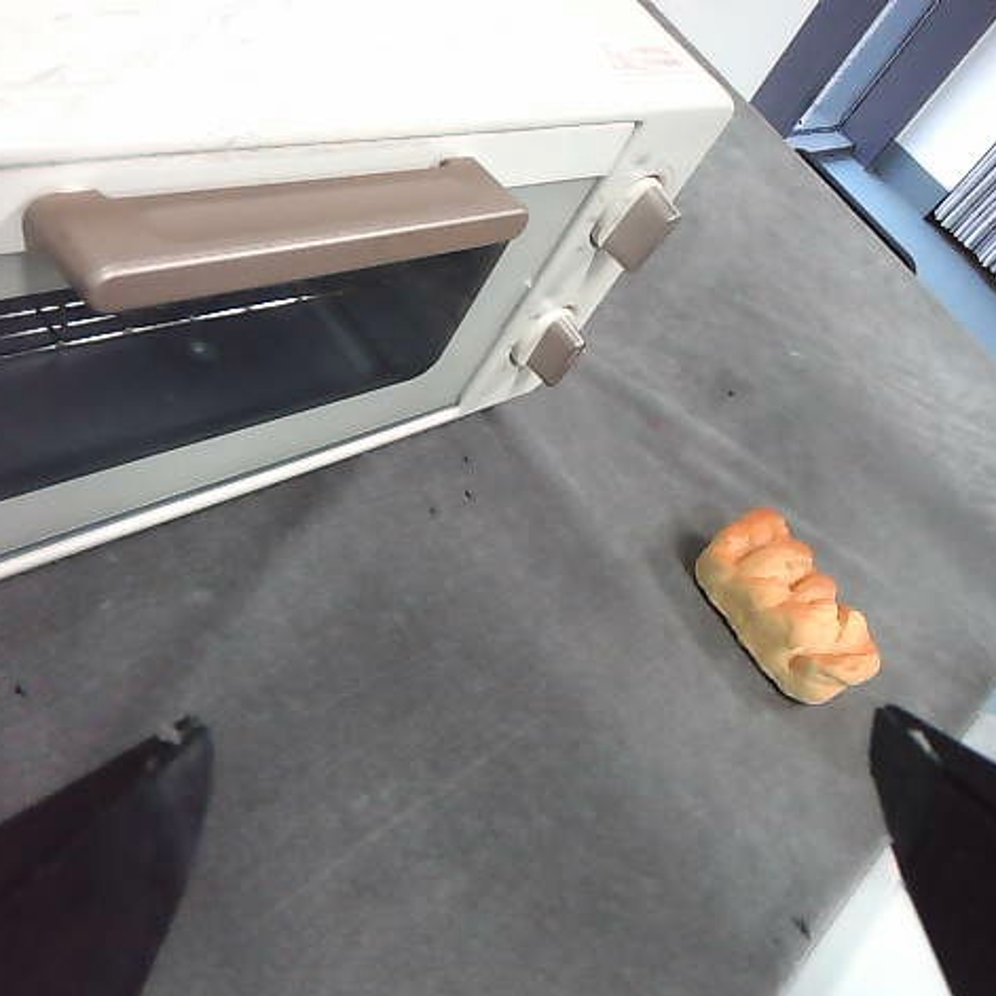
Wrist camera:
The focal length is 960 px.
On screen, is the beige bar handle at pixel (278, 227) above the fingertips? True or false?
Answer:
True
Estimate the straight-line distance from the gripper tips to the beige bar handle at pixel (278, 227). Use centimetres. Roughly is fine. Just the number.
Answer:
15
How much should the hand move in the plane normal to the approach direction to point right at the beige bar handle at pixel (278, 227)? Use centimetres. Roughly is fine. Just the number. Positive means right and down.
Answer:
-6, -5
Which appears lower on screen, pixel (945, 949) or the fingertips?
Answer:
Pixel (945, 949)
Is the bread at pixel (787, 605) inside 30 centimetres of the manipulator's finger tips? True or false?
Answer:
False
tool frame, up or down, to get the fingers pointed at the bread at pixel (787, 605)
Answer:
down
